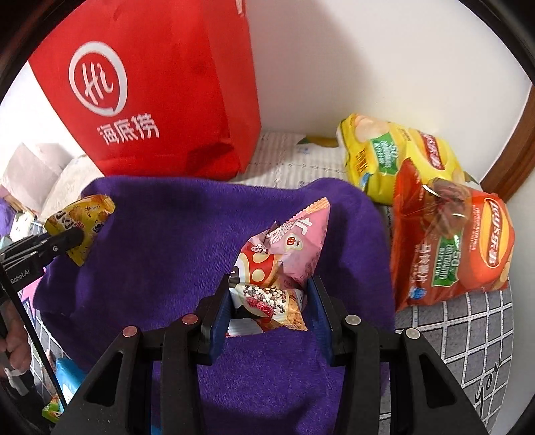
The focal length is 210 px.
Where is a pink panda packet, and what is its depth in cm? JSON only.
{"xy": [274, 266], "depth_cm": 10.7}
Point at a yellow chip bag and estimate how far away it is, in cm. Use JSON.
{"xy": [378, 145], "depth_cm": 16.3}
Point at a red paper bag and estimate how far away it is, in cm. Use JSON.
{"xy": [153, 86], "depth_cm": 10.7}
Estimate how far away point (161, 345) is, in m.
0.063
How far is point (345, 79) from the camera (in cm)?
18.9
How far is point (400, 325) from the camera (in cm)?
13.3
